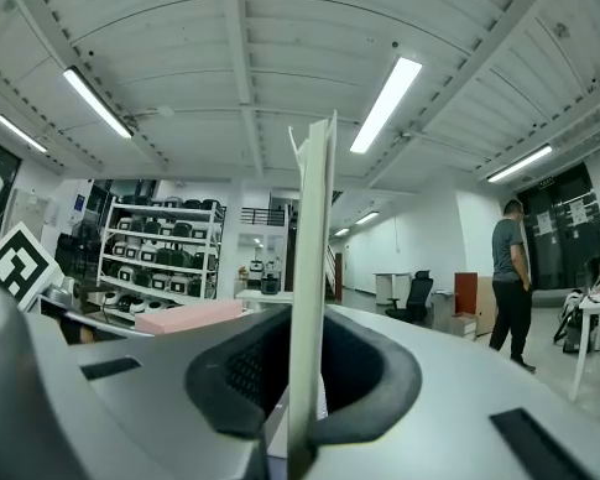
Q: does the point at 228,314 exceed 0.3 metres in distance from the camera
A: Yes
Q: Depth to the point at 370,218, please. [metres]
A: 5.04 metres
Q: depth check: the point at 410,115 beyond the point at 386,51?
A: Yes
